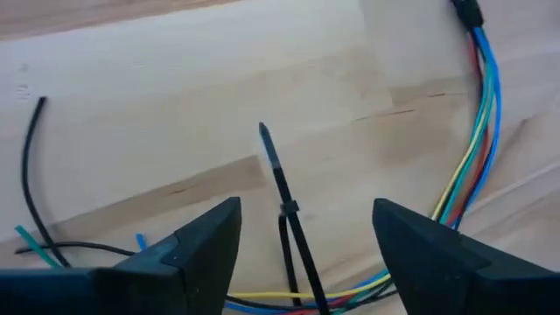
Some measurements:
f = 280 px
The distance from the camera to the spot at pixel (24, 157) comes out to one hundred forty-two millimetres.
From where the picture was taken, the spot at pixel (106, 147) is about one hundred fifty-four millimetres away.
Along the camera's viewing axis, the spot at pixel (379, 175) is two hundred four millimetres out.
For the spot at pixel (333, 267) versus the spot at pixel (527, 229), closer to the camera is the spot at pixel (333, 267).
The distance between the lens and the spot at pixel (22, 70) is one hundred forty-three millimetres.
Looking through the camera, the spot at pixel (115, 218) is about one hundred fifty-five millimetres away.
